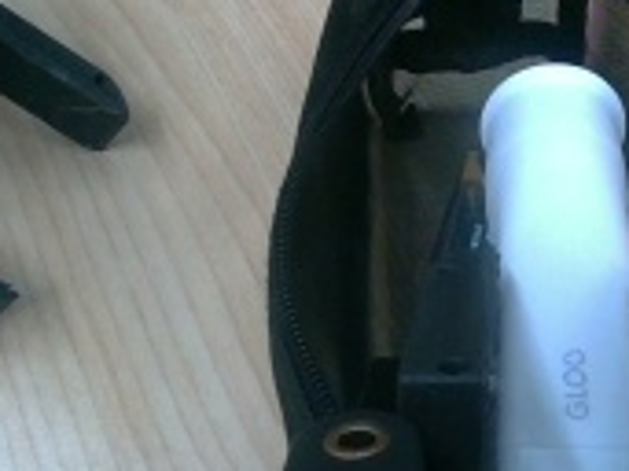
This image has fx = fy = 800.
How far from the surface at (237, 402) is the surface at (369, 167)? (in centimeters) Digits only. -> 7.2
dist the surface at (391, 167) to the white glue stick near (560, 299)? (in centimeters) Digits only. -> 13.1
